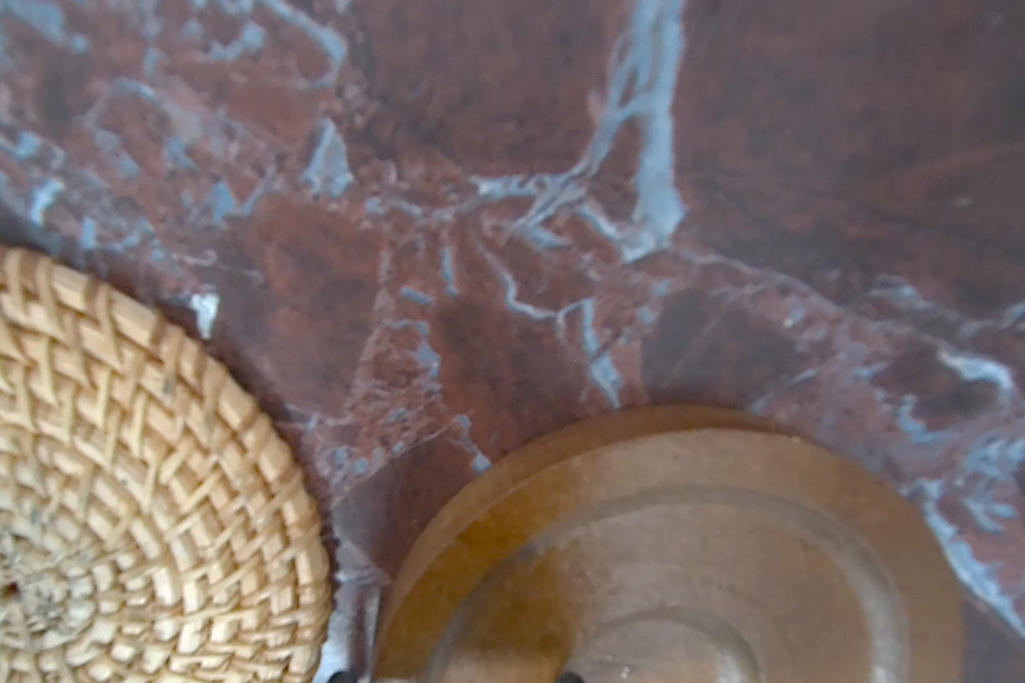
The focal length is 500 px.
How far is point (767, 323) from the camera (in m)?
0.082
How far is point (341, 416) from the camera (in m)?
0.085
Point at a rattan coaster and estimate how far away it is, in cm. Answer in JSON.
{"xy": [46, 562], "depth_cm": 8.6}
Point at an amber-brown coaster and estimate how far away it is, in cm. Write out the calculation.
Location: (675, 552)
Edge pixels: (380, 627), (961, 630)
Size in the image = sqrt((961 - 380)**2 + (630 - 627)**2) = 581 px
Actual size ~ 10.7 cm
Distance = focal length * actual size / size in the image = 500 * 10.7 / 581 = 9.2 cm
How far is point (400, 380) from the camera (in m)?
0.084
